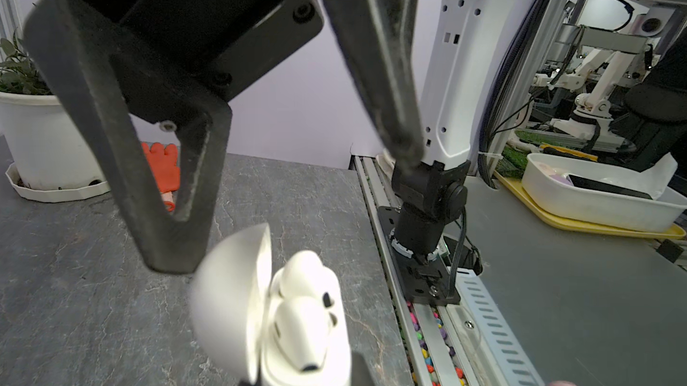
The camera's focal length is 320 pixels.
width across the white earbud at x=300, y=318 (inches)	0.5
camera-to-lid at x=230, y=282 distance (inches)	3.0
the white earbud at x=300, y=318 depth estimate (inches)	2.8
